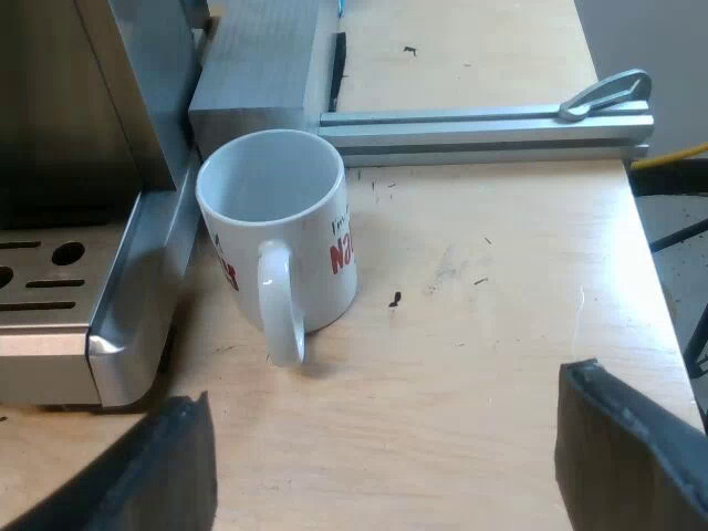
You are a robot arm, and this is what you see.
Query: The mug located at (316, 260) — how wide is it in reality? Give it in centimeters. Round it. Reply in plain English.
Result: The true width of the mug located at (316, 260) is 8 centimeters.
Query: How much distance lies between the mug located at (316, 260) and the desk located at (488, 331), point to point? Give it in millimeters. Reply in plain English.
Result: The segment joining the mug located at (316, 260) and the desk located at (488, 331) has a length of 114 millimeters.
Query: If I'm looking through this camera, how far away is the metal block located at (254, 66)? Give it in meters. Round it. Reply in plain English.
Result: The depth of the metal block located at (254, 66) is 0.47 meters.
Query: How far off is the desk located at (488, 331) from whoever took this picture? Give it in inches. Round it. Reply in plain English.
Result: In camera coordinates, the desk located at (488, 331) has a depth of 16 inches.
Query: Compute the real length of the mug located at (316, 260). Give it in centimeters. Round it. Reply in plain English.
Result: The length of the mug located at (316, 260) is about 12 centimeters.
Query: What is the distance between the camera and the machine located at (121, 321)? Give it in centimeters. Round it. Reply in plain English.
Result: In camera coordinates, the machine located at (121, 321) has a depth of 36 centimeters.
